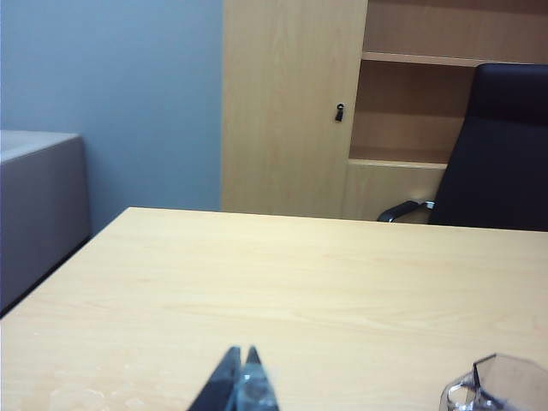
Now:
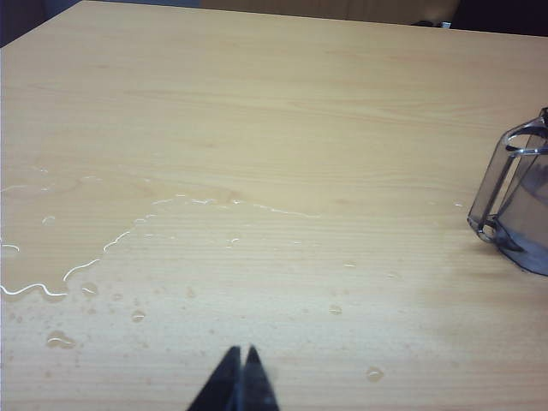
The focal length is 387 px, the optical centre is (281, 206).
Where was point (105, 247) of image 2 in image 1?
out of view
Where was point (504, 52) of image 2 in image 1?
[474, 249]
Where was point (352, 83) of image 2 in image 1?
[344, 289]
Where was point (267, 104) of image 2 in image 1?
[274, 315]
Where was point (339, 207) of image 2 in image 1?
out of view
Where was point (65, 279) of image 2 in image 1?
out of view
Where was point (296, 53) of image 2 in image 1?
[299, 258]
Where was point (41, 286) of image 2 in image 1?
out of view
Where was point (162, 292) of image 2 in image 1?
out of view
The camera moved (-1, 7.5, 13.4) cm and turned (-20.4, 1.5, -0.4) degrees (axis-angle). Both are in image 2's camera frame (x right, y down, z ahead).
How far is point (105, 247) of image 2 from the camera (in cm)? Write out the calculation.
Match in image 1: out of view, so can't triangulate
Estimated depth ≈ 27.6 cm
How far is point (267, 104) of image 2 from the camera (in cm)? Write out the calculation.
Match in image 1: (274, 315)
Lens distortion: small
Without the rotation = (274, 315) rotated by (20.4, -1.5, 0.4) degrees = (264, 174)
Shift in y = 174 − 104 = 70 px
Pixels from centre = 174 − 206 = -32 px
Depth = (focal length × move down − pixels from centre × move ahead) / shift = (387 × 7.5 − (-32) × 13.4) / 70 = (2902.5 − (-428.8)) / 70 = 3331.3 / 70 = 47.6 cm
